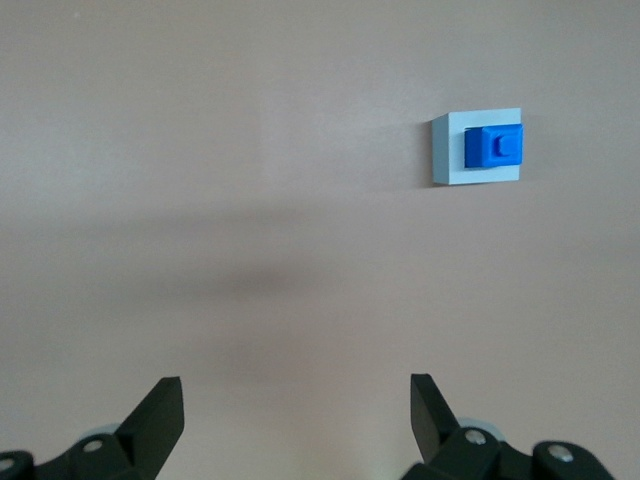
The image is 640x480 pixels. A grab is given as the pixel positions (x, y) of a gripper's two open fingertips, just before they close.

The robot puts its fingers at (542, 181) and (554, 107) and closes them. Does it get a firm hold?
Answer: No

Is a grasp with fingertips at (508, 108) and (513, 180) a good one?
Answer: Yes

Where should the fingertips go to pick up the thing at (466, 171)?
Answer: [[491, 182], [494, 108]]

